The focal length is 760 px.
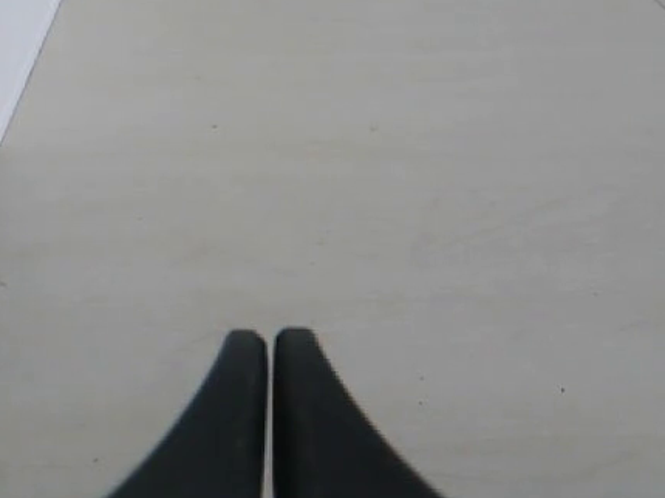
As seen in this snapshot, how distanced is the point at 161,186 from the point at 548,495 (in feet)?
0.838

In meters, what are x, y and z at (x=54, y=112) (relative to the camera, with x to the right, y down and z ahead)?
(-0.184, -0.090, 0.491)

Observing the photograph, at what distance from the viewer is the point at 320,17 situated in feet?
2.018

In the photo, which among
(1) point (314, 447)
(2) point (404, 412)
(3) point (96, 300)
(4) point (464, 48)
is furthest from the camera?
(4) point (464, 48)

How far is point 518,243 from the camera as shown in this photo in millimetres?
411

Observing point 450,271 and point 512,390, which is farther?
point 450,271

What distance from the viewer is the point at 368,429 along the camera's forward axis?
9.0 centimetres

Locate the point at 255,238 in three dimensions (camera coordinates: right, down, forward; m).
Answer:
(-0.041, -0.005, 0.404)

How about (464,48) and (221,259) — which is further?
(464,48)

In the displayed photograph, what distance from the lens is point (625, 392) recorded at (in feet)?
1.122

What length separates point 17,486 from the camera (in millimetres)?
293

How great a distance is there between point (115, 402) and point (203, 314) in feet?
0.196

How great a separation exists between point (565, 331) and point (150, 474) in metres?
0.315

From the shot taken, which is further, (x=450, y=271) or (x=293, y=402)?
(x=450, y=271)

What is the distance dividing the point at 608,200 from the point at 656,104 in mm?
124

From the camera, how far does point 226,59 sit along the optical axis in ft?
1.819

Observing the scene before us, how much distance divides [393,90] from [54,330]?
0.944ft

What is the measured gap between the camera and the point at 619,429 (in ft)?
1.075

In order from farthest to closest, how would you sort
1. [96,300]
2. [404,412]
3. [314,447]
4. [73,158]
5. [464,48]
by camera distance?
[464,48]
[73,158]
[96,300]
[404,412]
[314,447]

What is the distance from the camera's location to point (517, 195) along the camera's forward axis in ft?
1.451

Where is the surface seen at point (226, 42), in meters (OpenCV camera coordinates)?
(-0.082, -0.159, 0.574)

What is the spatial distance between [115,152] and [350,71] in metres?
0.185

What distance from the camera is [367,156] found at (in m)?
0.466
